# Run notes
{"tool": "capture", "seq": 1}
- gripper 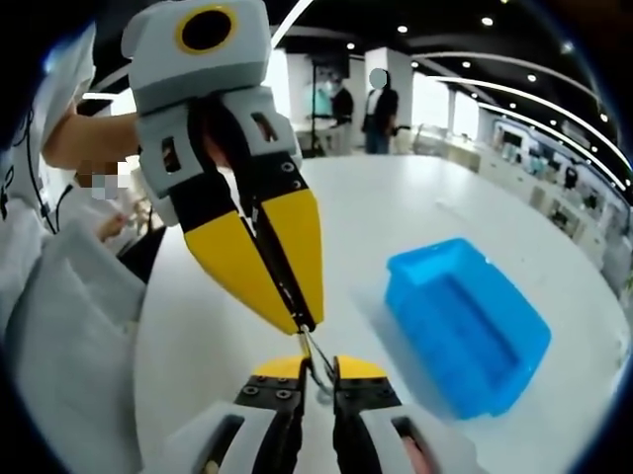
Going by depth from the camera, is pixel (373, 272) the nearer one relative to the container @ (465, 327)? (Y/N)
N
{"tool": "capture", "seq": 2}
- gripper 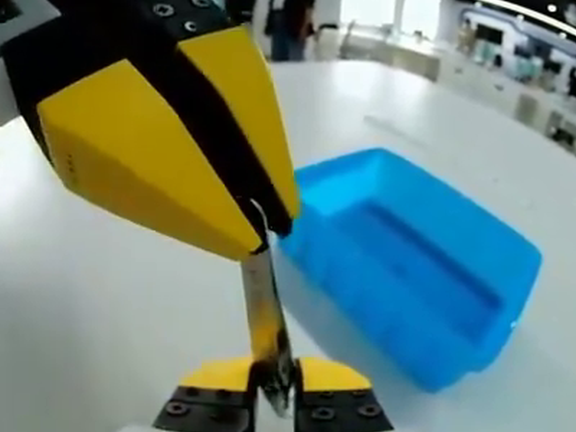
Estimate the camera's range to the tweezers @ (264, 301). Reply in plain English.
I'd say 2.9 inches.
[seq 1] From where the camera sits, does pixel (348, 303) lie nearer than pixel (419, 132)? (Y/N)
Y
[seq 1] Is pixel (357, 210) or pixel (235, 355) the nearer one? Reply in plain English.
Looks like pixel (235, 355).
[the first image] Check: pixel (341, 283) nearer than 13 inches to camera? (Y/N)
Y
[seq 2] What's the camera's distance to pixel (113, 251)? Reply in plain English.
The depth is 8.3 inches.
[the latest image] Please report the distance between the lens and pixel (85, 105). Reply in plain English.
Estimated at 1.7 inches.
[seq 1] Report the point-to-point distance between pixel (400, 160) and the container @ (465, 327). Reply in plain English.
29.1 inches
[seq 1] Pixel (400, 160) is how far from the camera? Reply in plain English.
29.0 inches, roughly.
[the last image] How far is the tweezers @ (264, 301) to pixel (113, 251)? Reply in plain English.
~7.4 inches
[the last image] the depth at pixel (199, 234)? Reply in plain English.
2.2 inches from the camera.
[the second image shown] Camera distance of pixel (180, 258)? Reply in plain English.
It's about 8.4 inches away.
